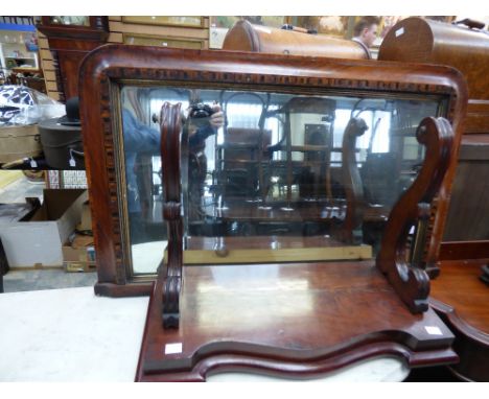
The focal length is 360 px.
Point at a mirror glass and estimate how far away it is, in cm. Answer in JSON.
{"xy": [270, 172], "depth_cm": 116.6}
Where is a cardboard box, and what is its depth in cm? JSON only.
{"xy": [79, 254], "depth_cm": 202.9}
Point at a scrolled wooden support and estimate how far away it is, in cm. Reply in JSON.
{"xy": [172, 213], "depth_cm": 86.4}
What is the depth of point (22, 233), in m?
1.97
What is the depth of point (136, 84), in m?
0.97
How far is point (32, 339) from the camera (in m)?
0.98
